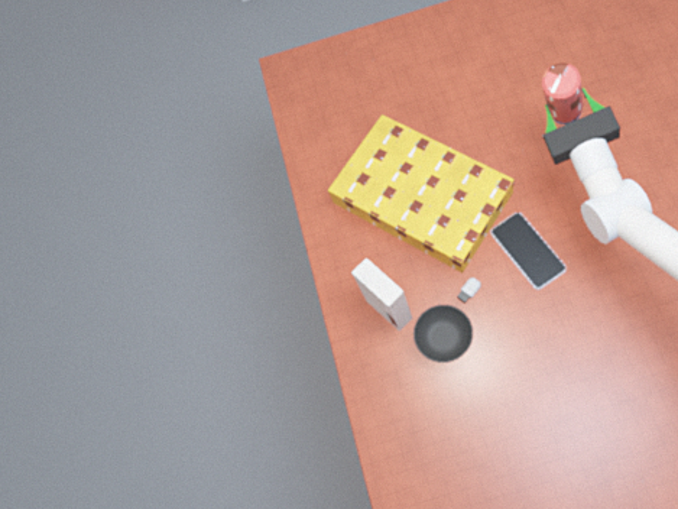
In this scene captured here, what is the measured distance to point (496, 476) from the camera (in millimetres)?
1239

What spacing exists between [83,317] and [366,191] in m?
1.374

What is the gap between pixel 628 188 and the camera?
116.5 centimetres

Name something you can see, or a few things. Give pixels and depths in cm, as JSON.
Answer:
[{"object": "jar", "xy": [563, 93], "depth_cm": 118.8}, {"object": "phone", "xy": [528, 250], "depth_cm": 137.1}, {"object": "bowl", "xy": [443, 333], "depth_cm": 134.9}, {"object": "box", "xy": [382, 294], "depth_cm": 123.1}]

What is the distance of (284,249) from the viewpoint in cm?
237.5

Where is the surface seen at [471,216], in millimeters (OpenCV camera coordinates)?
(259, -75, 1366)

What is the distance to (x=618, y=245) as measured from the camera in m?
1.348

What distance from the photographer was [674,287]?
4.252ft

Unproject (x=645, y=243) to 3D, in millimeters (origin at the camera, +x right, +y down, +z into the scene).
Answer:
(496, -18, 1112)

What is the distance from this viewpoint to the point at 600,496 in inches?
46.94

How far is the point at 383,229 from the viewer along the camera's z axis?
1.448 meters

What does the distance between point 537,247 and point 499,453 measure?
39.9 cm

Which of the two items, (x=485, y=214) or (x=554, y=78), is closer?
(x=554, y=78)

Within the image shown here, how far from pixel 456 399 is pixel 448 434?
0.064 m

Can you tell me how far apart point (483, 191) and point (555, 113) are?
8.13 inches

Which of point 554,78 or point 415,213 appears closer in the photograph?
point 554,78

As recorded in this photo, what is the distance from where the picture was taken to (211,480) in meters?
2.142
